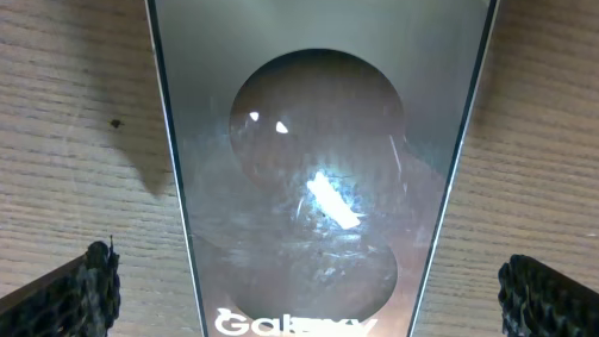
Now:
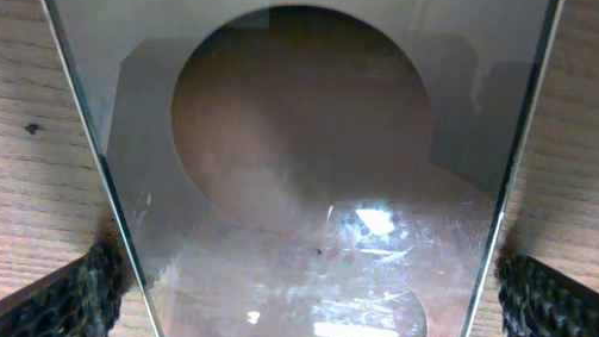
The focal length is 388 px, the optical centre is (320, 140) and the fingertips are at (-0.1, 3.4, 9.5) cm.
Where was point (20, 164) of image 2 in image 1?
[101, 150]
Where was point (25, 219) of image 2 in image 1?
[97, 193]
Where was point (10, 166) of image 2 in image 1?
[93, 151]
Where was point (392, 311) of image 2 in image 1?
[373, 260]
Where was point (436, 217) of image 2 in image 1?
[406, 190]
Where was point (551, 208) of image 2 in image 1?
[485, 187]
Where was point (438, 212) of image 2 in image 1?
[408, 187]
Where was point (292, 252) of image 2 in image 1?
[304, 215]
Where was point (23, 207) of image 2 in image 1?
[97, 183]
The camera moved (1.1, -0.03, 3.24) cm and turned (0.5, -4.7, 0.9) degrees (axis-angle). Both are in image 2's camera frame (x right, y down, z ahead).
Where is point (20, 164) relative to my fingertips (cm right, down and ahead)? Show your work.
Match in image 1: (101, 150)
Lens distortion: small
Corrected for the turn = (101, 150) rotated by (-0.5, 4.7, -0.9) degrees = (141, 156)
Disparity in x = 141 − 20 = 121 px
Pixels from centre = 141 − 320 = -179 px
Depth = (focal length × move right − pixels from centre × move ahead) / disparity = (388 × 1.1 − (-179) × 3.24) / 121 = (426.8 − (-579.96)) / 121 = 1006.76 / 121 = 8.3 cm
Right of the camera = (x − centre x) × depth / focal length = (20 − 320) × 8.3 / 388 = -6.4 cm
Down from the camera = (y − centre y) × depth / focal length = (164 − 140) × 8.3 / 388 = 0.5 cm
From the fingertips = (right, down, depth) − fingertips = (-6.4, 0.5, 8.3) − (-0.1, 3.4, 9.5) = (-6.3, -2.9, -1.2) cm
Would the fingertips close on that exact spot? no
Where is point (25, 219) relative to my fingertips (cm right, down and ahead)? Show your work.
Match in image 1: (97, 193)
Lens distortion: small
Corrected for the turn = (97, 193) rotated by (-0.5, 4.7, -0.9) degrees = (138, 197)
Disparity in x = 138 − 25 = 113 px
Pixels from centre = 138 − 320 = -182 px
Depth = (focal length × move right − pixels from centre × move ahead) / disparity = (388 × 1.1 − (-182) × 3.24) / 113 = (426.8 − (-589.68)) / 113 = 1016.48 / 113 = 9.0 cm
Right of the camera = (x − centre x) × depth / focal length = (25 − 320) × 9.0 / 388 = -6.8 cm
Down from the camera = (y − centre y) × depth / focal length = (219 − 140) × 9.0 / 388 = 1.8 cm
From the fingertips = (right, down, depth) − fingertips = (-6.8, 1.8, 9.0) − (-0.1, 3.4, 9.5) = (-6.7, -1.6, -0.5) cm
Would the fingertips close on that exact spot? no
